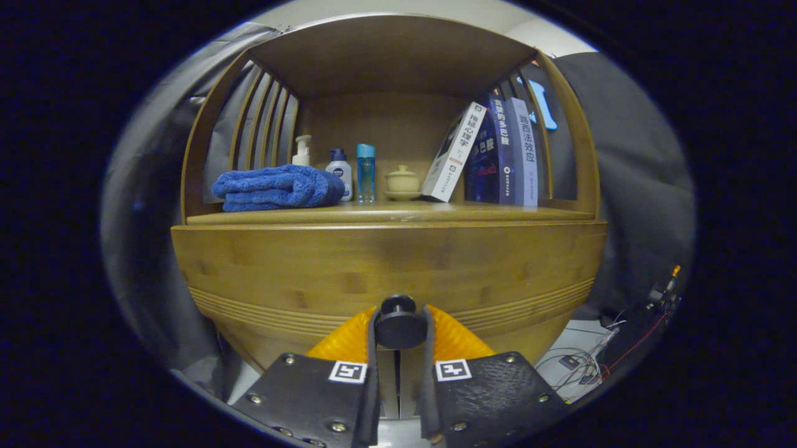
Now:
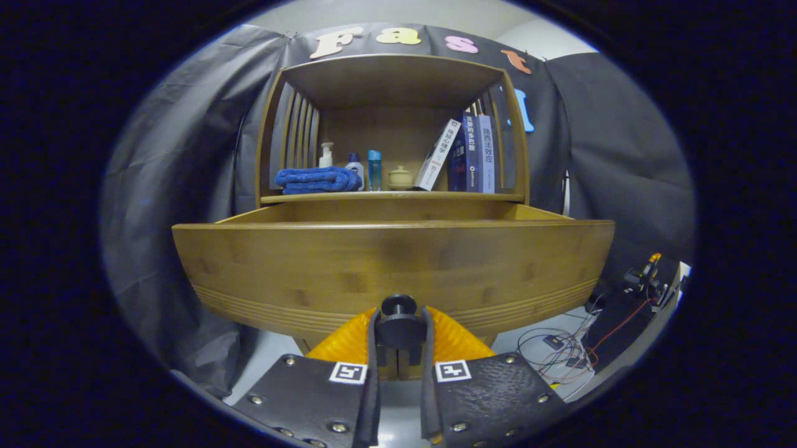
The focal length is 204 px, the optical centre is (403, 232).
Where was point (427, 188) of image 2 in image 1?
[442, 197]
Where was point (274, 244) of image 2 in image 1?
moved
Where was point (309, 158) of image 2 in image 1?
[280, 158]
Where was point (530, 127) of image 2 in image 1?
[553, 124]
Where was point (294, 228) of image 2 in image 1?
moved
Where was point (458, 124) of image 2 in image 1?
[483, 109]
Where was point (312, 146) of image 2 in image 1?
[285, 142]
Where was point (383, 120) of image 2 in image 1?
[380, 108]
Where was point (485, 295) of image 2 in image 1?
moved
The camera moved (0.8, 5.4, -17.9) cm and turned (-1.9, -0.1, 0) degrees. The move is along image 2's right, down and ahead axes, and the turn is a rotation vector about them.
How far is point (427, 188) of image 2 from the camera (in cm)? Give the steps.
Match in image 1: (442, 197)
Lens distortion: too large to triangulate
Depth ≈ 52.5 cm
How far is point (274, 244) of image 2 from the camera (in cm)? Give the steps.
Match in image 1: it moved, so can't triangulate
Depth ≈ 14.4 cm
